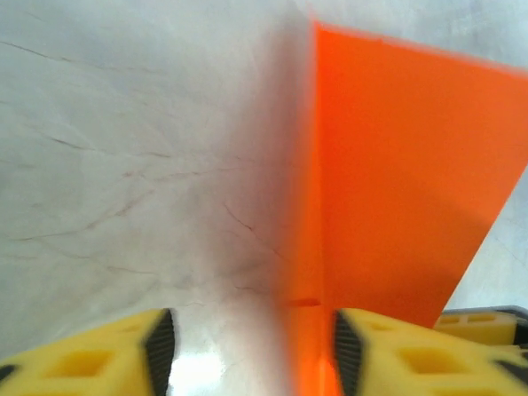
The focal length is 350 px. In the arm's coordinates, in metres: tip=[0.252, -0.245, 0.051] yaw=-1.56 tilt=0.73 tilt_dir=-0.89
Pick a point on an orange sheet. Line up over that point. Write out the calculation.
Orange sheet: at (382, 252)
Where the gripper would land: (196, 295)
Error right in the image ≈ 0.071 m
Error up in the image ≈ 0.010 m
Image right, in the arm's axes = (cos(yaw), sin(yaw)) = (cos(-1.56), sin(-1.56)) = (0.011, -1.000)
Image up, in the arm's axes = (-sin(yaw), cos(yaw)) = (1.000, 0.011)
Move = error right × image right + error up × image up = 0.071 × (0.011, -1.000) + 0.010 × (1.000, 0.011) = (0.011, -0.071) m
New position = tip + move = (0.252, -0.245) + (0.011, -0.071) = (0.263, -0.316) m
Distance to move = √(0.011² + (-0.071)²) = 0.072 m
Already lined up (within 0.02 m)? 0.072 ≥ 0.02, so no
